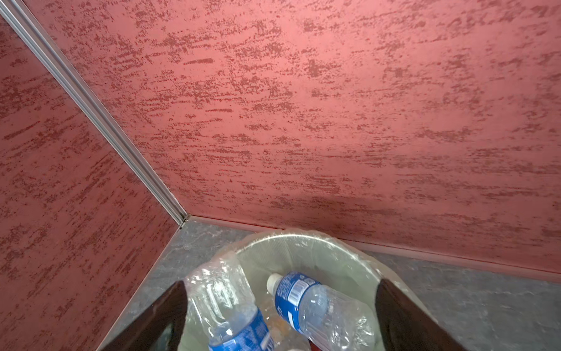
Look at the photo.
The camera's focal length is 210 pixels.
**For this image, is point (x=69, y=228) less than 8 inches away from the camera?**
No.

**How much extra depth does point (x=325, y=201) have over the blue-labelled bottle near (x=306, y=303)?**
9.0 inches.

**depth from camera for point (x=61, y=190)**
19.1 inches.

